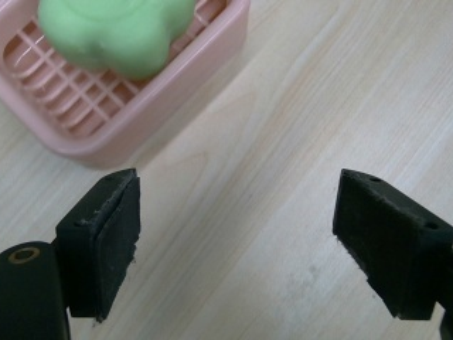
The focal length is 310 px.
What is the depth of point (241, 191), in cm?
16.3
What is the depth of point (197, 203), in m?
0.16
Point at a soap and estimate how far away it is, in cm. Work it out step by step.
Location: (116, 31)
Edges: (47, 40), (174, 40)
Size in the image = 174 - 47 = 127 px
Physical size: about 5.1 cm
Distance = focal length * physical size / size in the image = 310 * 5.1 / 127 = 12.4 cm
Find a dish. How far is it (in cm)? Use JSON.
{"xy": [102, 135], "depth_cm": 13.2}
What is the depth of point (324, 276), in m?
0.16
